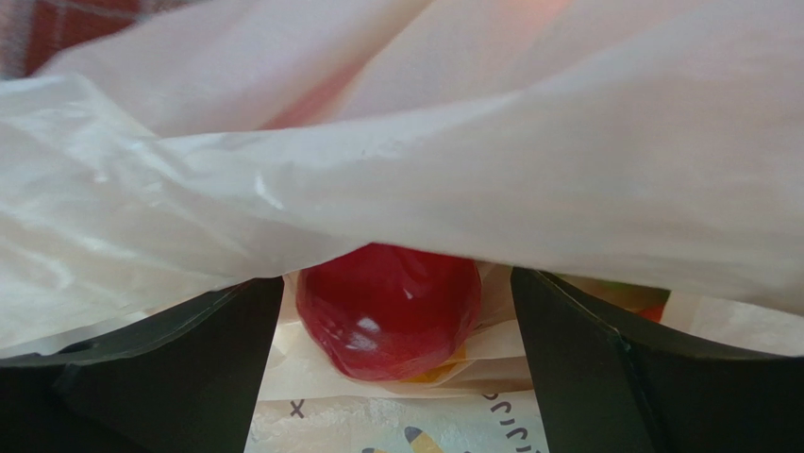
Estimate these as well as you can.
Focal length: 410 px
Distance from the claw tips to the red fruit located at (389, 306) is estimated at 16 millimetres.
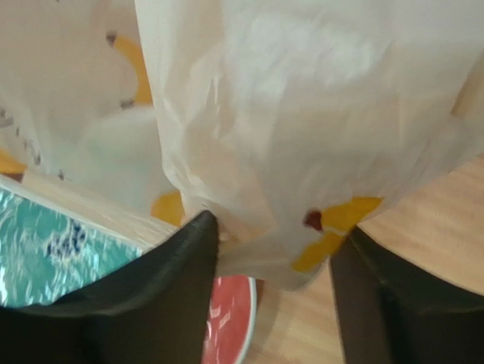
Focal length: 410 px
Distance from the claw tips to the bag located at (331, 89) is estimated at 61 millimetres.
